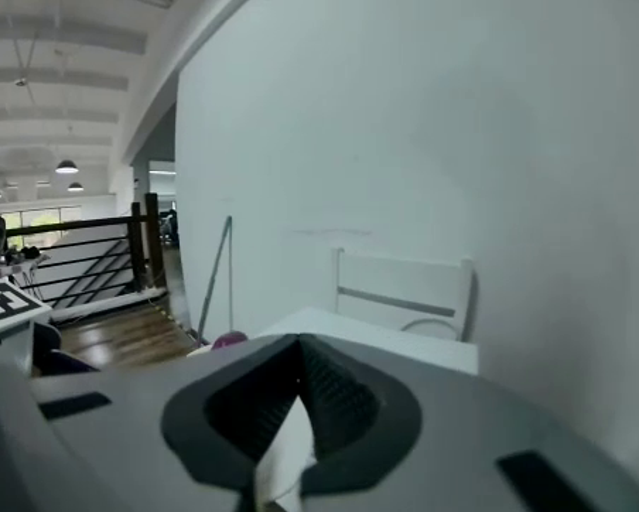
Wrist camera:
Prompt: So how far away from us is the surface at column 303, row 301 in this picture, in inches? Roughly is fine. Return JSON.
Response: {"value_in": 29}

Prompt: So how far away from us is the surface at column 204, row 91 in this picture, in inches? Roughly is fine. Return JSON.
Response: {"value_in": 36}

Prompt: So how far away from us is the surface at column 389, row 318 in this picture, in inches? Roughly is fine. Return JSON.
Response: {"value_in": 21}

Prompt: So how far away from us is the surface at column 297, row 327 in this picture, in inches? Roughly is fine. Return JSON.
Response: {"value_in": 20}

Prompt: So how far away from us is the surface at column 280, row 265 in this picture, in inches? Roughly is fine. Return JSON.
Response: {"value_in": 30}

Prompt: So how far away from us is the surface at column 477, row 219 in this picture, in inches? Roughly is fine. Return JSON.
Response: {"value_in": 16}

